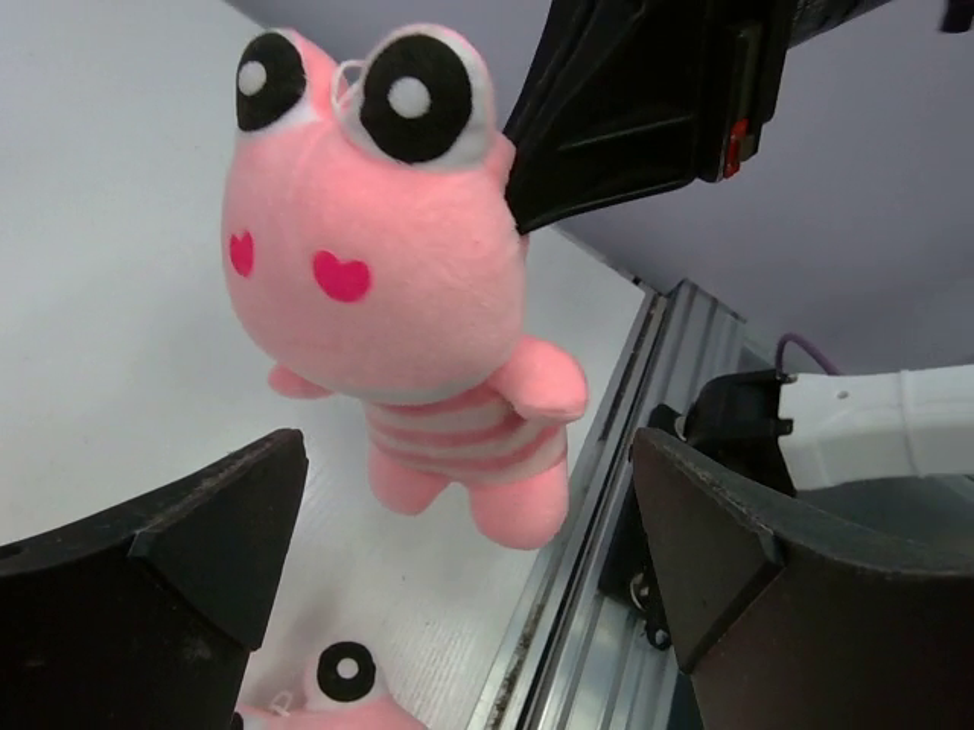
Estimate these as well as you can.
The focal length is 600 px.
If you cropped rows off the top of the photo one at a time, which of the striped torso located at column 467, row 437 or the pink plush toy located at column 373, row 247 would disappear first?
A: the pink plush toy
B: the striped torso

A: the pink plush toy

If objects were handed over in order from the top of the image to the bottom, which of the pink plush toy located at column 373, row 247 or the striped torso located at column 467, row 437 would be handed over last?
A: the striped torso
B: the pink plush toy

A: the striped torso

